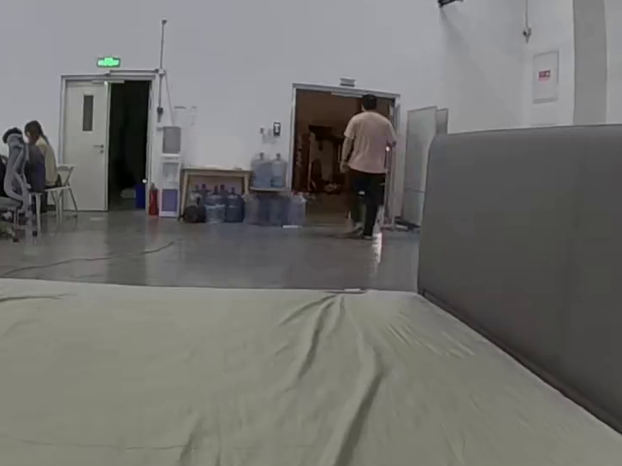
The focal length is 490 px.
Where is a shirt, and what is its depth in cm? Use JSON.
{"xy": [371, 138], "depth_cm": 597.8}
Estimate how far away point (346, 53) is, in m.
7.05
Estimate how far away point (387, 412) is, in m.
0.75
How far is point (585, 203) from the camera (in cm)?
73.9
